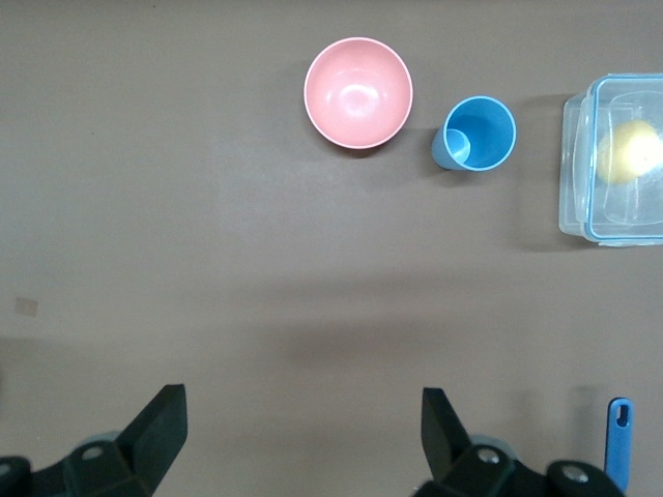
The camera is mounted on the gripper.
### Suppose two grippers wait at opposite side edges of the image. Which one, right or left, has the longer reach to the blue cup?
Left.

### Turning the image 90 degrees counterclockwise, in which half would the blue cup land, top or bottom?
Top.

